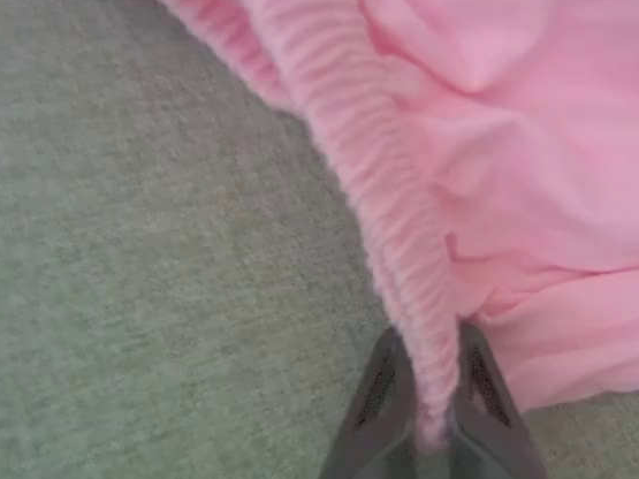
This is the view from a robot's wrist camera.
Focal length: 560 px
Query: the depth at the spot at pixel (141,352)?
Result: 10.2 centimeters
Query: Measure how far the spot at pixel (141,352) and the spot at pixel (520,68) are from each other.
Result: 8.8 centimeters
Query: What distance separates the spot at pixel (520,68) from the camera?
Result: 11.2 centimeters
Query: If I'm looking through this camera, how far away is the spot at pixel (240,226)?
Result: 11.3 centimeters
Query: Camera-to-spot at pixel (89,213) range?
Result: 11.4 centimeters
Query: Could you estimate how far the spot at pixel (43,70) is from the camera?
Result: 13.0 centimeters
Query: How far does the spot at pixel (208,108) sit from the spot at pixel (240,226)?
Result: 2.8 centimeters
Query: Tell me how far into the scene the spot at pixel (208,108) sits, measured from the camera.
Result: 12.6 centimeters
